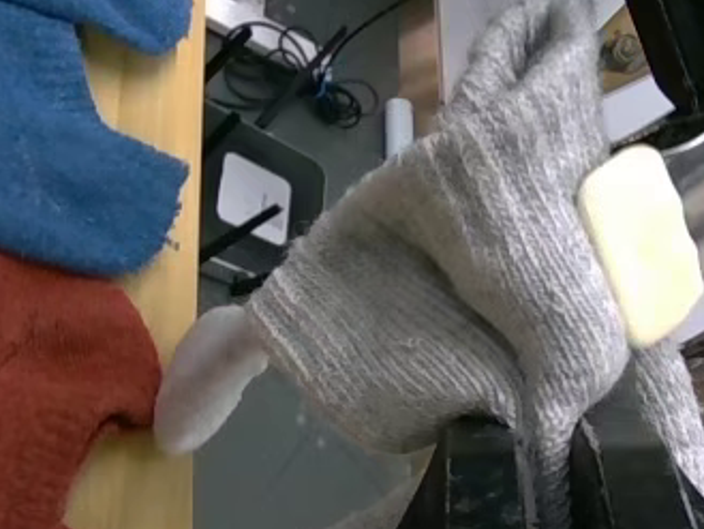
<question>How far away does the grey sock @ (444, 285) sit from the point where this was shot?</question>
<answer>Around 0.094 m.</answer>
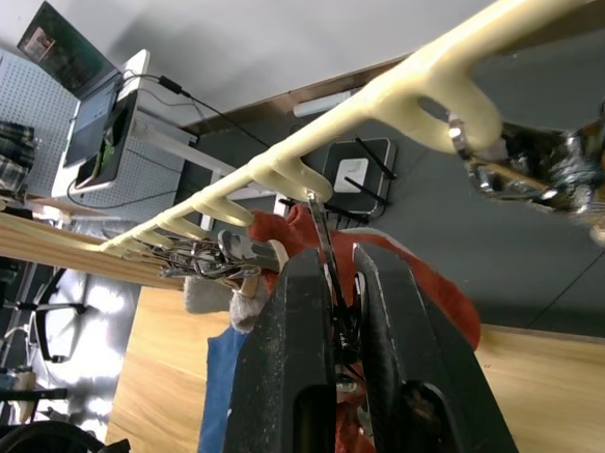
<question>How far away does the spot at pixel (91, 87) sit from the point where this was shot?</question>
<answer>Around 1.258 m.</answer>
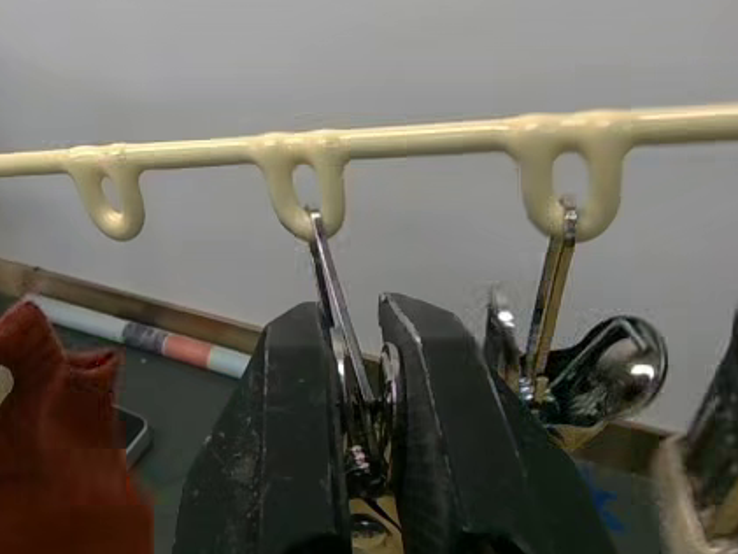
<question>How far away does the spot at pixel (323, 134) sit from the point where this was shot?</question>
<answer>Around 0.106 m.</answer>
